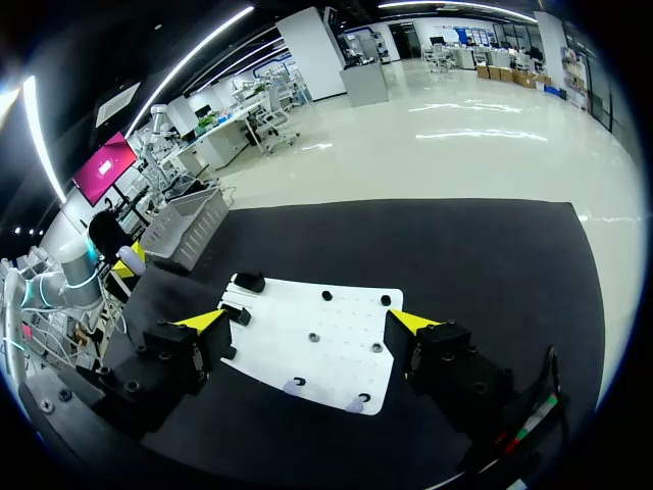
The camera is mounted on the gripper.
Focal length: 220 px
Q: Is the spot at pixel (329,57) in front of the board near (337,320), as seen from the camera?
A: No
Q: Depth check: which is nearer the camera, the spot at pixel (234,190) or the spot at pixel (407,166)?
A: spot at pixel (407,166)
Q: Guess how far the spot at pixel (491,174) is from the lens. Measure in meters.
A: 1.22
Q: Camera-wise, the spot at pixel (318,186) or the spot at pixel (337,59), which is closer?
A: spot at pixel (318,186)
